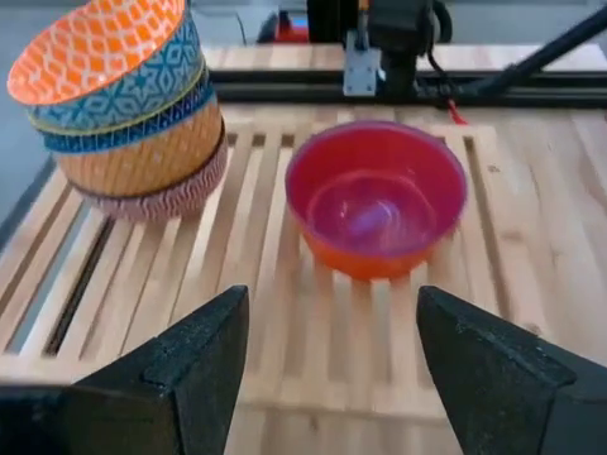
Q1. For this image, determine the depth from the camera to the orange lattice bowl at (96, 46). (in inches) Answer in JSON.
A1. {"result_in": 10.8}

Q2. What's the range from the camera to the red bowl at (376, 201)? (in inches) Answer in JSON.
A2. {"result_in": 12.1}

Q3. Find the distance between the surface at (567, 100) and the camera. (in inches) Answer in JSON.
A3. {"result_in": 24.8}

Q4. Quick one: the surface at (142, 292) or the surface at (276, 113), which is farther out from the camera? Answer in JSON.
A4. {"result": "surface at (276, 113)"}

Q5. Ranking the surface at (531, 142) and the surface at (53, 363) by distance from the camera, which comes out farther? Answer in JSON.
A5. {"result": "surface at (531, 142)"}

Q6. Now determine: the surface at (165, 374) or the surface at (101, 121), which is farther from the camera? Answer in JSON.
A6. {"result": "surface at (101, 121)"}

